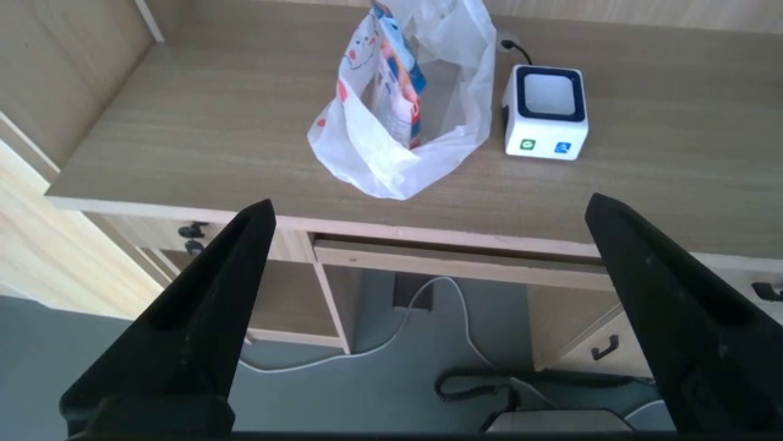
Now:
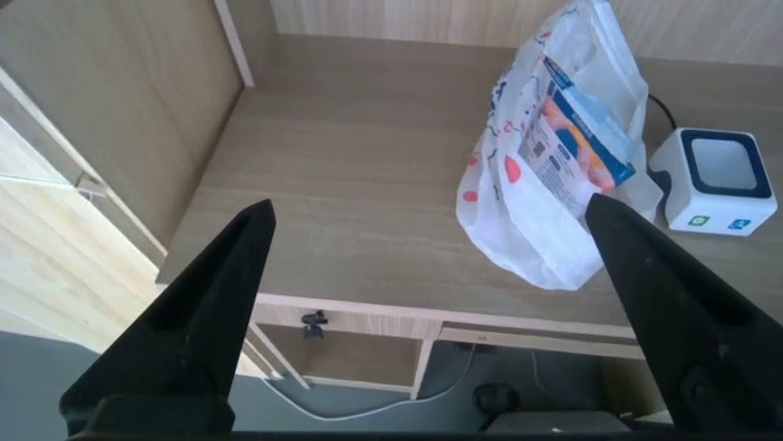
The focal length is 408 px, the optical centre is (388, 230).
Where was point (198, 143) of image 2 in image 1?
[102, 86]
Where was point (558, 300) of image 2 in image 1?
[392, 209]
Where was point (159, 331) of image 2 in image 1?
on the gripper
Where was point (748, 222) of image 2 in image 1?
[569, 145]
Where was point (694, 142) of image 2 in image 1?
[527, 77]
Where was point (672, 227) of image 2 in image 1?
[508, 152]
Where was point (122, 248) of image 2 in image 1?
[21, 168]
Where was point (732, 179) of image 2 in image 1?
[555, 107]
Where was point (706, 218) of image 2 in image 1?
[533, 142]
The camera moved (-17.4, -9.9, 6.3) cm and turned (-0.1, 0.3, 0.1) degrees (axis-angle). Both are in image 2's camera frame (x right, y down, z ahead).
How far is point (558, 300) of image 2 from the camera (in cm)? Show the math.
Same point in image 1: (392, 209)
Lens distortion: small
Corrected for the turn = (392, 209) rotated by (0.1, -0.3, -0.1) degrees = (390, 208)
Shift in x = 390 − 558 = -168 px
Pixels from centre = 390 − 388 = 2 px
Depth = (focal length × move right − pixels from centre × move ahead) ÷ shift = (408 × (-17.4) − 2 × 6.3) ÷ (-168) = (-7099.2 − 12.6) ÷ (-168) = -7111.8 ÷ (-168) = 42.3 cm
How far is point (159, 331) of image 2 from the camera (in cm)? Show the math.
Same point in image 1: it moves with the camera, so can't triangulate
Depth ≈ 8.0 cm
